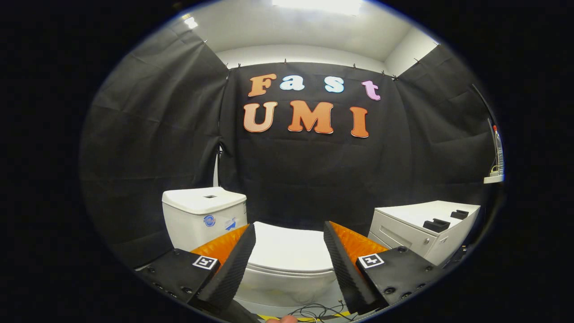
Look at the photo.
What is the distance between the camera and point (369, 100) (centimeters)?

108.0 centimeters

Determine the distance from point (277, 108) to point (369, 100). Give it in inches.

34.0 inches

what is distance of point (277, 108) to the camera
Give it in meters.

1.197 meters

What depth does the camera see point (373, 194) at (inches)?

42.3 inches

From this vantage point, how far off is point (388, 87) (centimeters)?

105.4 centimeters

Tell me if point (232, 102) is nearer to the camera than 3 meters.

Yes

